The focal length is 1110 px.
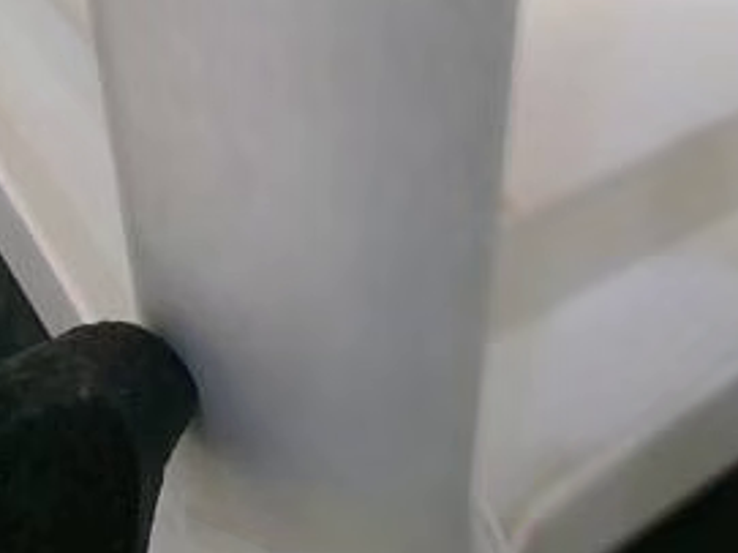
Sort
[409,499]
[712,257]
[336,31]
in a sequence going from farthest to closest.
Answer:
[712,257] > [409,499] > [336,31]

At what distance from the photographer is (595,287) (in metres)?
0.196

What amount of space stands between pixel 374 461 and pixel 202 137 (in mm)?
34

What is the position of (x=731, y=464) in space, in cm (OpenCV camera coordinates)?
(5.5, 2.9, 16.7)

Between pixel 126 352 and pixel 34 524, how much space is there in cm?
2.2

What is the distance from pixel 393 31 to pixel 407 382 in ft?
0.109

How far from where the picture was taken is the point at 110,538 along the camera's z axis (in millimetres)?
81

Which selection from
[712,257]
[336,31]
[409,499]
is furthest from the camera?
[712,257]

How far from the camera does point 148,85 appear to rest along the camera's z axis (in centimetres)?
8.5

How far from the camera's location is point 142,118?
8.8 centimetres

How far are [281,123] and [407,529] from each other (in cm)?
4.5

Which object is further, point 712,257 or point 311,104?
point 712,257

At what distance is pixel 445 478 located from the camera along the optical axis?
0.357ft

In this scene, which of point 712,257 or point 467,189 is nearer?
point 467,189

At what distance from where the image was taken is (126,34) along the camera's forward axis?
8.4cm

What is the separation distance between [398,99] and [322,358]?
0.024m

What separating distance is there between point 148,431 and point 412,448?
0.025m

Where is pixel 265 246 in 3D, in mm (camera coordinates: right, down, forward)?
(-8, -2, 88)

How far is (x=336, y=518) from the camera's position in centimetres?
10.4

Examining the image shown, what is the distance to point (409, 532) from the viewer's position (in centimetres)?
10.8

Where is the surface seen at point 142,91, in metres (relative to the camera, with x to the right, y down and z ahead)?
(-0.017, -0.014, 0.086)

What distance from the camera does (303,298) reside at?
0.297 ft
